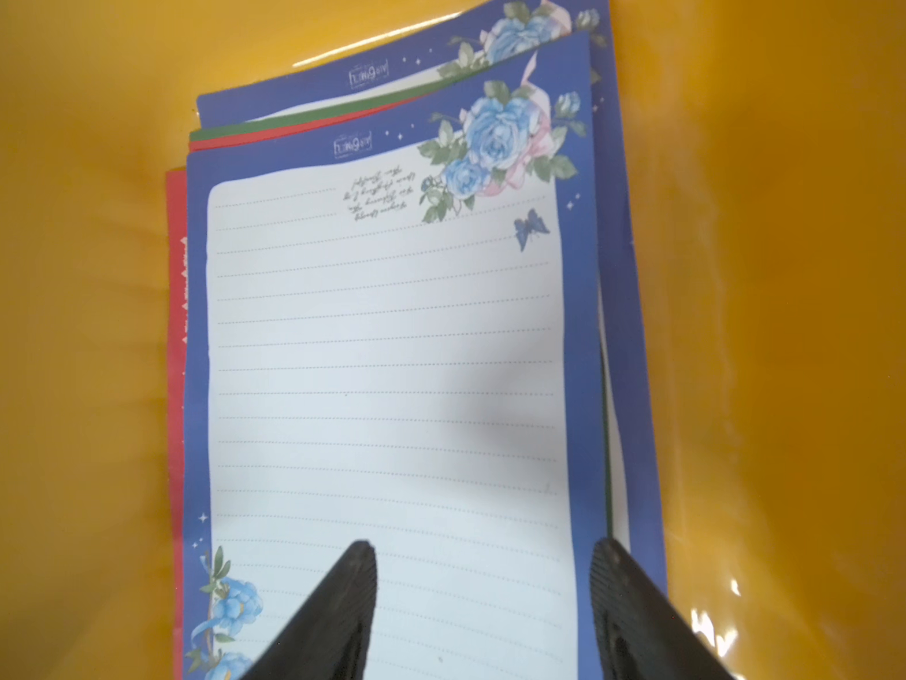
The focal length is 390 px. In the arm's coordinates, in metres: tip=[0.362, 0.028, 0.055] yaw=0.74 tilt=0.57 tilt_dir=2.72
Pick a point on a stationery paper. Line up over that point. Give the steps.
Stationery paper: pixel (385, 336)
Where the gripper would land: (500, 514)
Gap right in the image ~ -0.042 m
Gap up in the image ~ 0.055 m
Image right, in the arm's axes = (cos(yaw), sin(yaw)) = (cos(0.74), sin(0.74)) = (0.738, 0.674)
Image up, in the arm's axes = (-sin(yaw), cos(yaw)) = (-0.674, 0.738)
Move = gap right * image right + gap up * image up = -0.042 * (0.738, 0.674) + 0.055 * (-0.674, 0.738) = (-0.068, 0.012) m
Goal = tip + move = (0.362, 0.028) + (-0.068, 0.012) = (0.294, 0.040) m
Distance to move = sqrt((-0.068)**2 + 0.012**2) = 0.069 m
Lined up already (within 0.02 m)? 0.069 >= 0.02, so no
